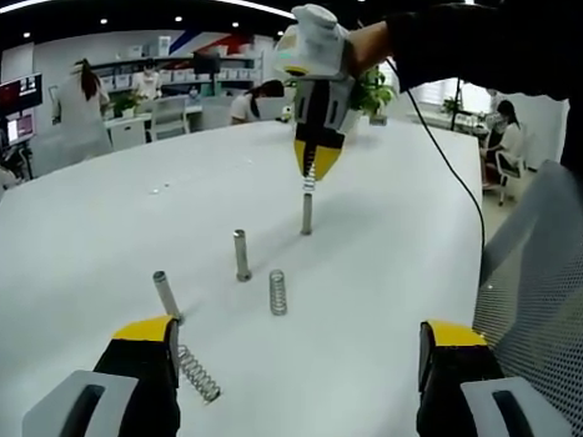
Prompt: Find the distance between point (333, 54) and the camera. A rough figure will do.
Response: 0.23m

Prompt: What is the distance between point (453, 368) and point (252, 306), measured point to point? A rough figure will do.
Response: 0.21m

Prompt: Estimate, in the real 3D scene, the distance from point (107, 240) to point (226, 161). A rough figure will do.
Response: 0.44m

